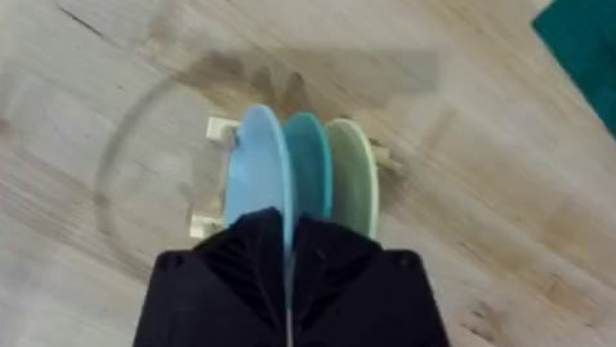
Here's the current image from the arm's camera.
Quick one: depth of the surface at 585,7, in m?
0.355

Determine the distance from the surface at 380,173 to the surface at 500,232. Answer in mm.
112

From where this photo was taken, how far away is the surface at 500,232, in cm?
37.8

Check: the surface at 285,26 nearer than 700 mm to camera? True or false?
true

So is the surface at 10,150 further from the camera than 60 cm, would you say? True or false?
false

